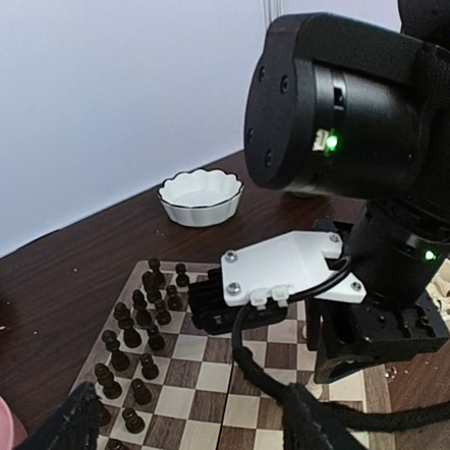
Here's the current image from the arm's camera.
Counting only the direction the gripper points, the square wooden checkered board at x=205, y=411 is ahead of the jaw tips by 11 cm.
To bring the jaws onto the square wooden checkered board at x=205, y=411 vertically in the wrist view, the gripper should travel 16 cm down.
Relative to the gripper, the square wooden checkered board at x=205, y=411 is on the right.
